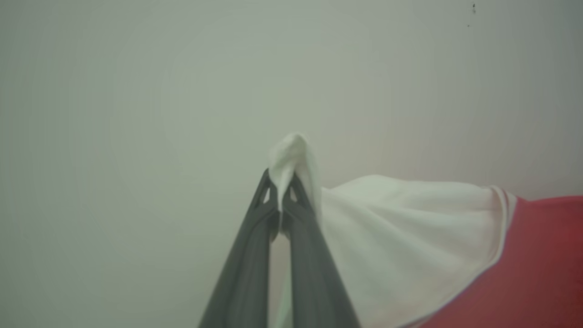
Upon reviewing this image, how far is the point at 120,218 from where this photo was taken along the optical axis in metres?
0.23

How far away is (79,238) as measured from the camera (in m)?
0.23

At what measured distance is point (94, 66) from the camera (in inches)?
8.63

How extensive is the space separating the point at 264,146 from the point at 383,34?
168 millimetres

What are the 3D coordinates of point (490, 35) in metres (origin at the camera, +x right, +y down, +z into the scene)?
(0.220, -0.134, 0.233)

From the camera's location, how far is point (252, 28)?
8.80 inches

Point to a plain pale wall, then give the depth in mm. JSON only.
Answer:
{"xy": [137, 91], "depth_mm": 220}

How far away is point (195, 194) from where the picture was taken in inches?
9.04

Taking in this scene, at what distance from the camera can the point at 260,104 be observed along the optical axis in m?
0.23

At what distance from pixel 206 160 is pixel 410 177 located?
212mm

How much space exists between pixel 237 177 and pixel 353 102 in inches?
5.51

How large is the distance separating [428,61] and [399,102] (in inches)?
2.11

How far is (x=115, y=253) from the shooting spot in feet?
0.78

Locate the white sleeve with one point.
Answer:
(401,237)

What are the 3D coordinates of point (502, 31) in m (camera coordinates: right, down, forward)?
(0.235, -0.140, 0.234)

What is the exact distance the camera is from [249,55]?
22.3 cm
